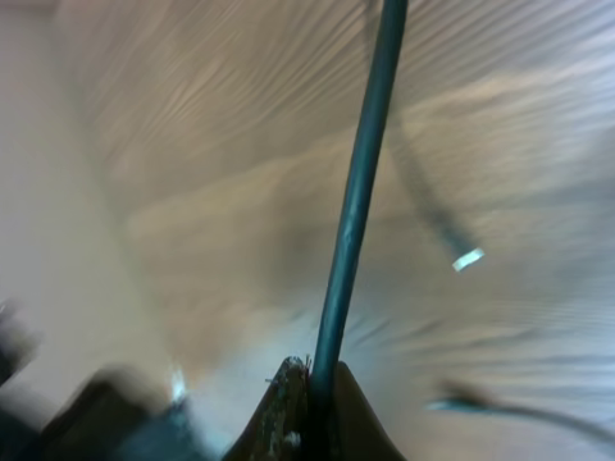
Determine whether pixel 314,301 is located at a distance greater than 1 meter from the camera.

no

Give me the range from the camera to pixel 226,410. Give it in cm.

68.6

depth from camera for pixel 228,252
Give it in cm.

52.6

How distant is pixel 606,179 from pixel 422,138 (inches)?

4.5

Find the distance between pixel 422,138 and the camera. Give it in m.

0.284

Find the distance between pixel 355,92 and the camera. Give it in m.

0.314

